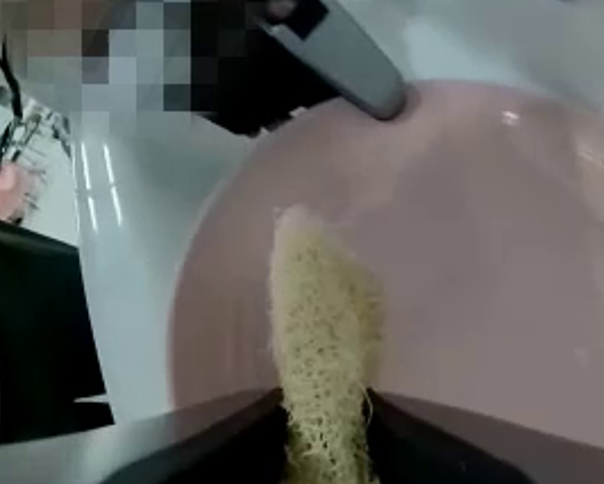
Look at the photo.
- Along the viewing direction, how far away is the spot at pixel column 300, row 21?
- about 0.129 meters
- is the camera less than 0.065 meters away from the spot at pixel column 575, row 85
- no
- which of the spot at pixel column 382, row 117 and the spot at pixel column 123, row 310 does the camera see from farther away
- the spot at pixel column 123, row 310
- Is the spot at pixel column 566, row 210 more distant from the camera than 0.09 meters?
- yes
